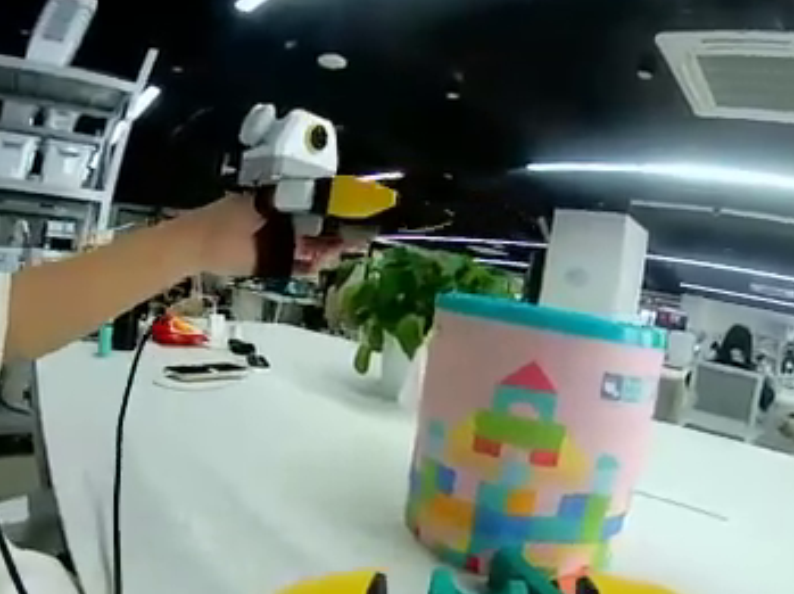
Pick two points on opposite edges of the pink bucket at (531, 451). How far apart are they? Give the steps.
Real span ≈ 18.2 cm
Edge pixels: (417, 423), (644, 458)
Span in pixels = √((644 - 417)² + (458 - 423)²) = 230 px
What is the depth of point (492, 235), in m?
5.611
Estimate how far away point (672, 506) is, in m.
0.536
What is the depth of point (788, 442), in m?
2.321
